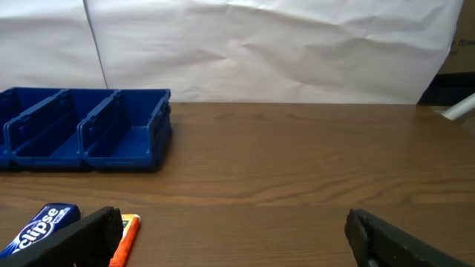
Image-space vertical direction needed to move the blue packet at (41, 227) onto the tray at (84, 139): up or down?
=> up
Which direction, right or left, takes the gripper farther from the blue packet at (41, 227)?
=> right
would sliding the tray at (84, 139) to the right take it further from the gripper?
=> no
